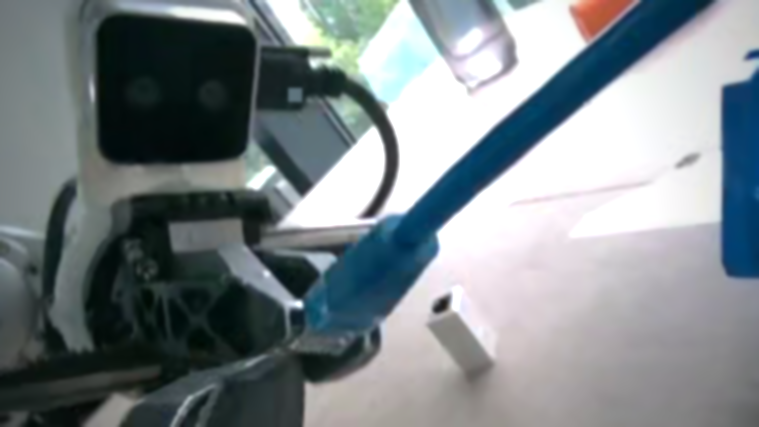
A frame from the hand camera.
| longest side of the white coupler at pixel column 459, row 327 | 4 centimetres. |
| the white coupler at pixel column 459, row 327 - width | 2 centimetres. |
